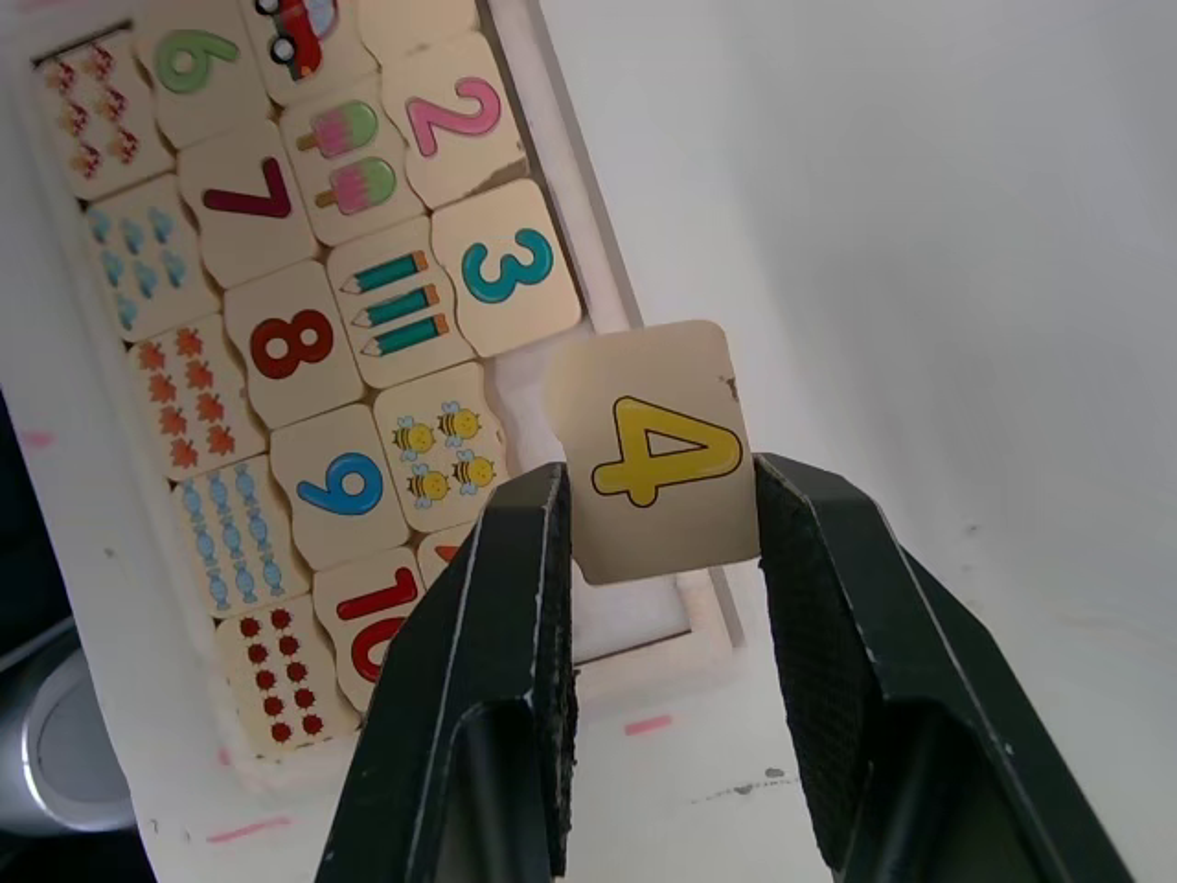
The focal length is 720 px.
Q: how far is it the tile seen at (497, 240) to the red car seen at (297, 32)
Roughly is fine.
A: 7 centimeters
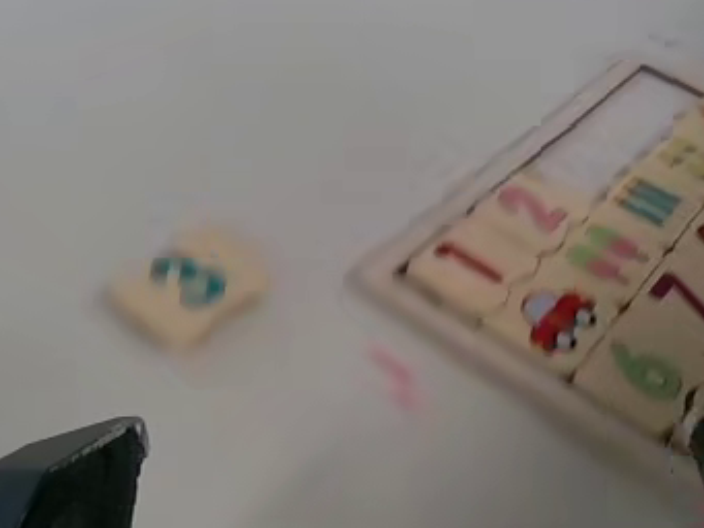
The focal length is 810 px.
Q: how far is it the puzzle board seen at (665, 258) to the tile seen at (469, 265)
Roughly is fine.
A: 7 centimeters
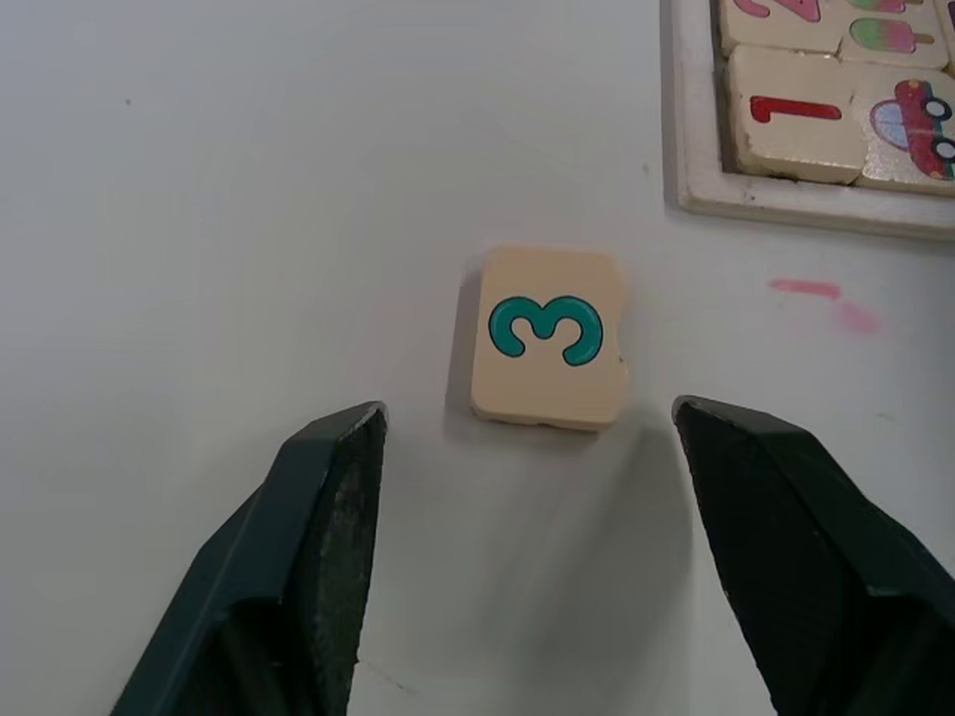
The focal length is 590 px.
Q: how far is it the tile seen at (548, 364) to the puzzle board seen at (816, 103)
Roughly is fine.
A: 9 centimeters
